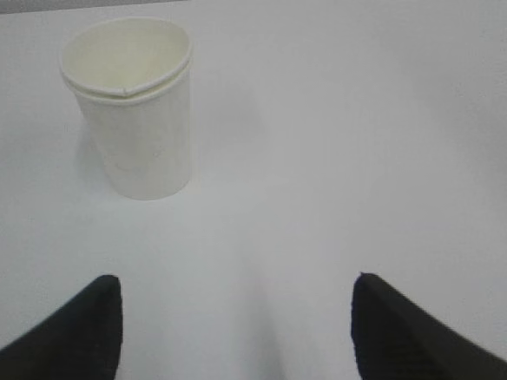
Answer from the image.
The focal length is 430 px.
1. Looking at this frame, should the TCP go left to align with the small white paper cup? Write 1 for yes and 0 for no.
1
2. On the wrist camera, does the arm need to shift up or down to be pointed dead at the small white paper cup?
up
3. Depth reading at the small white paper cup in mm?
201mm
